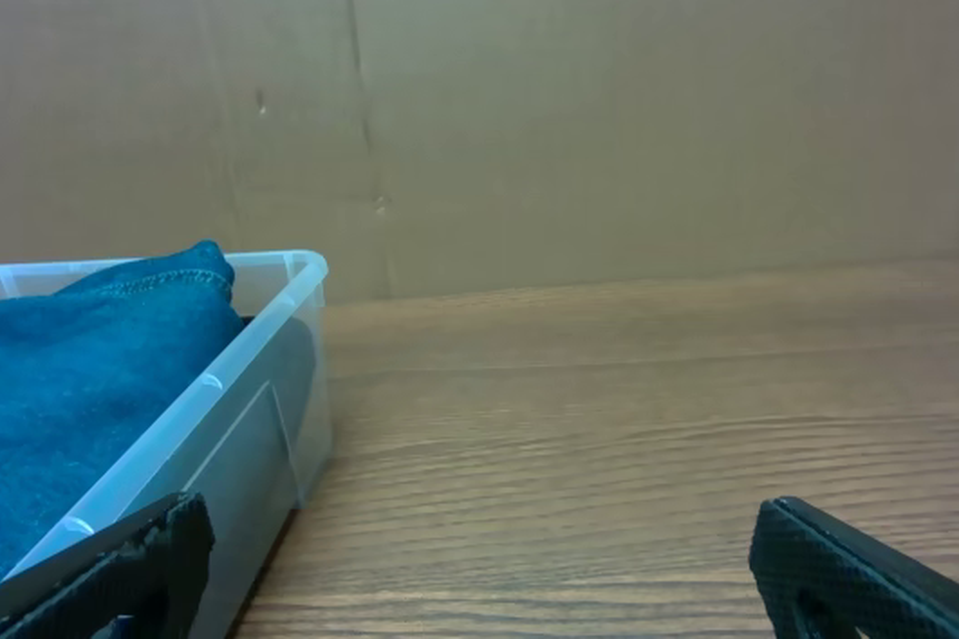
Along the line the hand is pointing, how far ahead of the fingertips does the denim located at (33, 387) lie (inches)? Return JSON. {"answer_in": 5.5}
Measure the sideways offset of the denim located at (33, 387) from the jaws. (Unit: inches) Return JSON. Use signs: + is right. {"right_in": -7.6}
